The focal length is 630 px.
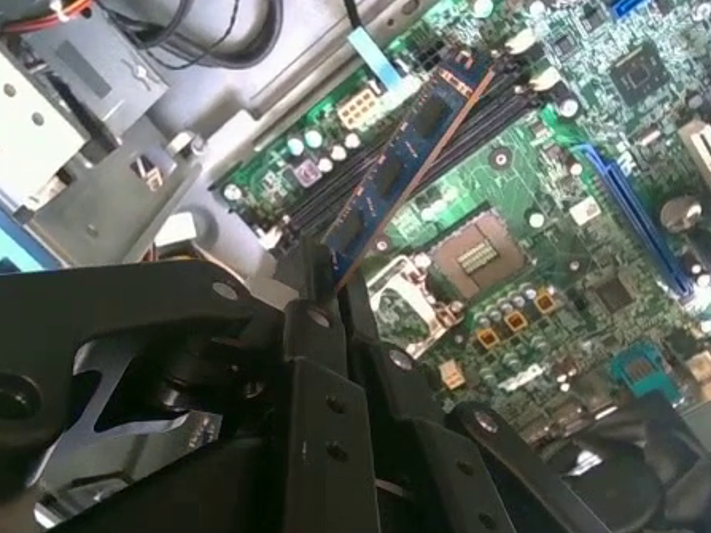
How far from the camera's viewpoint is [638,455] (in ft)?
1.007

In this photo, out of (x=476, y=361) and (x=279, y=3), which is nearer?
(x=279, y=3)

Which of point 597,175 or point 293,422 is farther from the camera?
point 597,175

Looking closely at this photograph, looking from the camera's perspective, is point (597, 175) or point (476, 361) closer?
point (597, 175)

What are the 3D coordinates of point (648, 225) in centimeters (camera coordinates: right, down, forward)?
(14.9, -2.1, 33.6)

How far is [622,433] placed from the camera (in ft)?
1.058

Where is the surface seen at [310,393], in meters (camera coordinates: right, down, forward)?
(-0.007, 0.018, 0.090)

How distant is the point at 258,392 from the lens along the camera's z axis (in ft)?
0.349

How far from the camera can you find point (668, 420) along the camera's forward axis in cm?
31.1

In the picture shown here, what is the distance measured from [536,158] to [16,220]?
0.808ft

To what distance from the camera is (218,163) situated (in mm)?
331

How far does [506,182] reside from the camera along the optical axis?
33.4 cm

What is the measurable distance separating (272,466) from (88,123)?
27.3cm

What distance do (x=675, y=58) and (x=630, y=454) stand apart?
0.620ft

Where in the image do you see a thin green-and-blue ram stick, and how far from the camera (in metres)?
(415, 155), 0.143 metres

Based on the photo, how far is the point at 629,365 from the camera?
0.373 m

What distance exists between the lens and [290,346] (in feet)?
0.347

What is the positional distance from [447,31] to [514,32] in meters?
0.031
